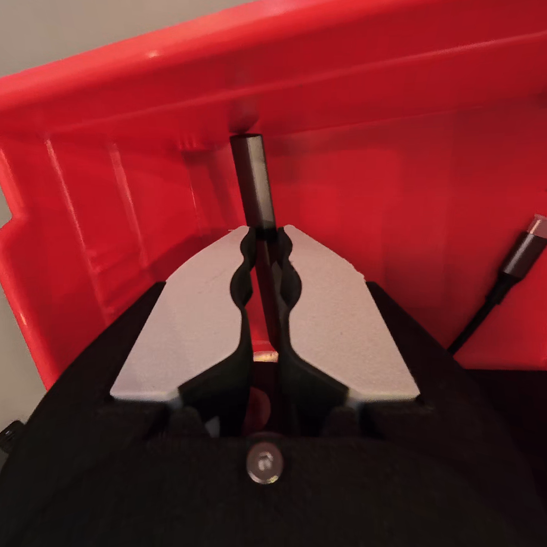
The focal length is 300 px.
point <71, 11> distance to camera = 147 mm
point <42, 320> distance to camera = 98 mm
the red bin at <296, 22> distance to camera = 52 mm
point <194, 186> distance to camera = 165 mm
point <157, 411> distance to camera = 62 mm
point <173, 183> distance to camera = 154 mm
